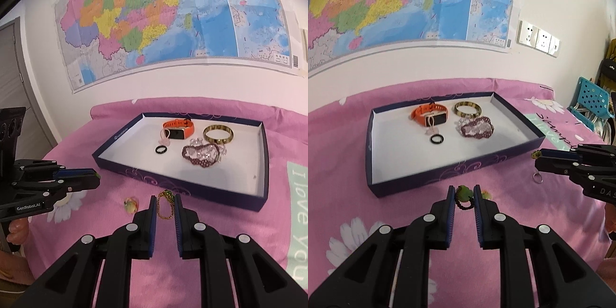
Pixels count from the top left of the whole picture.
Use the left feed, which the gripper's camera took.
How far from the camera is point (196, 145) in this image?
0.829 feet

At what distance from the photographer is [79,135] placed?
477 millimetres

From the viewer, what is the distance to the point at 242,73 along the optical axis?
0.257 meters

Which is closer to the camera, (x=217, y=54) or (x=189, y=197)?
(x=189, y=197)

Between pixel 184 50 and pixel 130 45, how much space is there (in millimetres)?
177

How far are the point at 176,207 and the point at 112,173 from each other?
0.187 metres

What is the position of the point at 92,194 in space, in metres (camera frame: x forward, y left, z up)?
(0.231, 0.108, -0.068)

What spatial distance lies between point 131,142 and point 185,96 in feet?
0.649

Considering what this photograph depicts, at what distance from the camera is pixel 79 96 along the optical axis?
66.7 cm

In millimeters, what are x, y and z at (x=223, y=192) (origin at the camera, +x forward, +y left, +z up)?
(143, -77, -42)

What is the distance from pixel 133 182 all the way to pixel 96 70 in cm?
50.9

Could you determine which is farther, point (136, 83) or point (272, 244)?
point (136, 83)

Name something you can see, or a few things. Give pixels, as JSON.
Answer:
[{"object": "green stone", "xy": [166, 201]}, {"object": "green ring", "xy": [131, 204]}]

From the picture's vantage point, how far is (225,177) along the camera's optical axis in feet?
0.616

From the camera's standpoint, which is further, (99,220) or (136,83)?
(136,83)

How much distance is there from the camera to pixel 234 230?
12.7 centimetres

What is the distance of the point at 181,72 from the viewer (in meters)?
0.344

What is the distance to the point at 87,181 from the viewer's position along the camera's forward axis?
0.520 ft
